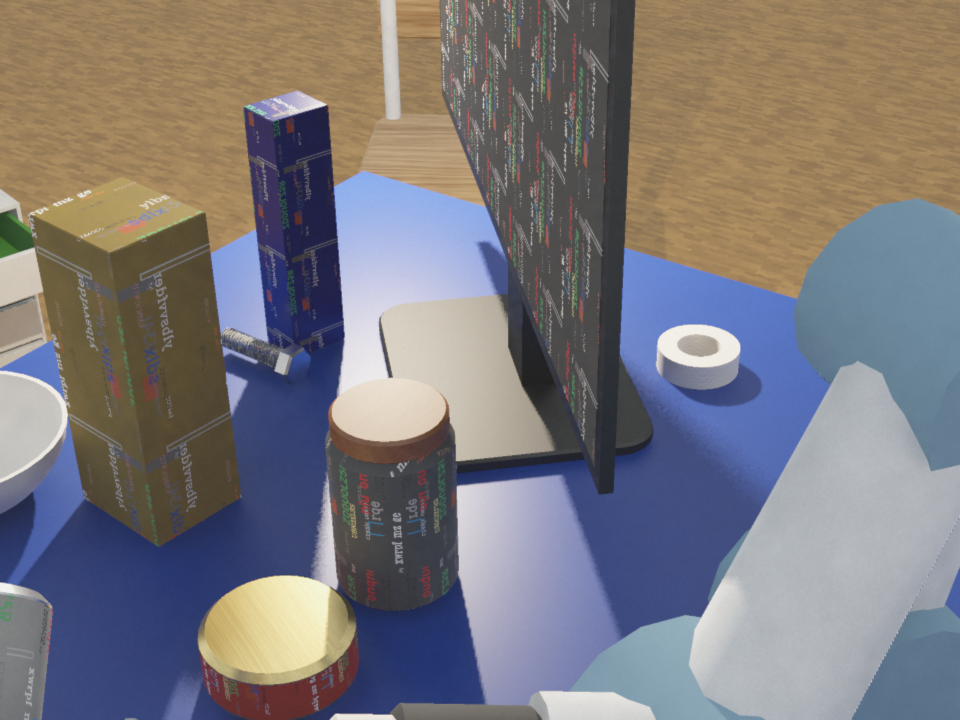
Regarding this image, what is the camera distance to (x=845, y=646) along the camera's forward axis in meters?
0.536

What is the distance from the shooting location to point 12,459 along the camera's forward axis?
0.956m

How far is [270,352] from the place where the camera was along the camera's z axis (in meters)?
1.043

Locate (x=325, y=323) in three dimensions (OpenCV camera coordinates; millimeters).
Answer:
(-116, -27, 1075)

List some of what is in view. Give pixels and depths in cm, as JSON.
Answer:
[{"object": "box", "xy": [139, 355], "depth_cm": 81.7}]

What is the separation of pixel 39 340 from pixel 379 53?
202.3 cm

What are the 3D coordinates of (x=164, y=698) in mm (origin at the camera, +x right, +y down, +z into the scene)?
(-170, 183, 774)

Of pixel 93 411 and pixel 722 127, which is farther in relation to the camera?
pixel 722 127

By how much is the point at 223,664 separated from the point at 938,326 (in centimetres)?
40.8

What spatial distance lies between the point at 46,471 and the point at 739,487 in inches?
17.36

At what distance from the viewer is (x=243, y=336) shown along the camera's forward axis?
106.1 cm

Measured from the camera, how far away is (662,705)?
541 millimetres

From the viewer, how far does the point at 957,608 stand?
826 mm

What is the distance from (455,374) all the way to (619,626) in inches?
10.77

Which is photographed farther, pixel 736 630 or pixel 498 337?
pixel 498 337

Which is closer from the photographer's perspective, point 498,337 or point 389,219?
point 498,337

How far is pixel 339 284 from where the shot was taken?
106.8 cm

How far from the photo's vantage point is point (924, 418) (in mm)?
536
